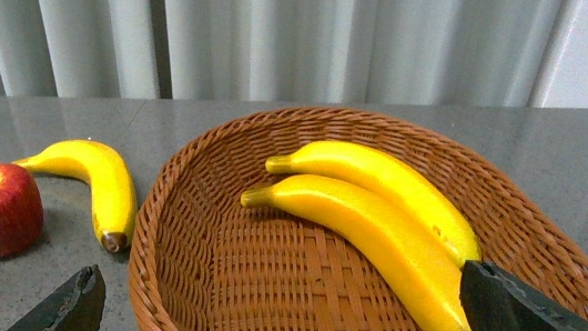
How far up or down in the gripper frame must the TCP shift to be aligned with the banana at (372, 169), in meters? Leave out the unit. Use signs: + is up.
-0.110
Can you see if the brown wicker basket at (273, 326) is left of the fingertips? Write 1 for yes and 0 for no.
0
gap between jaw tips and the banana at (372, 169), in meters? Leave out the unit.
0.288
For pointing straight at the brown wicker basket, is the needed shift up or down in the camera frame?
down
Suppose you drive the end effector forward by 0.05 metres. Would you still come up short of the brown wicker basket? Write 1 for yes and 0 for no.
1
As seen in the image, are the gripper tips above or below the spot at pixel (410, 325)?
above
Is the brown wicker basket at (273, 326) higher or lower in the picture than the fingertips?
lower
